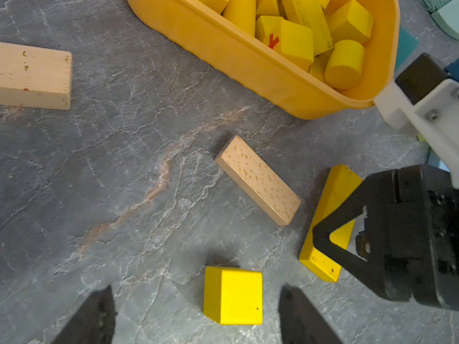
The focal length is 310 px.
Prompt: Based on the wrist camera image, which vertical direction must the end effector shift to point directly at the tub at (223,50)? Answer in a sentence.
Response: To aim directly at the tub, the end effector must shift, in its own camera frame, up.

Prompt: Sighting down the gripper, is the loose yellow cube within 4 centimetres of that line? True or false?
Response: false

Prompt: To get my fingers lined up with the tub, which way and how far do I move sideways? (in cm) Answer in a sentence.
Response: For the fingers to line up with the tub, the hand should shift 2.6 centimetres right.

Prompt: how far forward along the approach axis is the tub relative to the finger tips
(in cm) Answer in a sentence.
Response: The forward distance from the fingertips along the approach axis to the tub is 18.1 centimetres.

Prompt: 20 centimetres forward along the gripper axis — would that still leave it short of the loose yellow cube? True or false?
Response: false

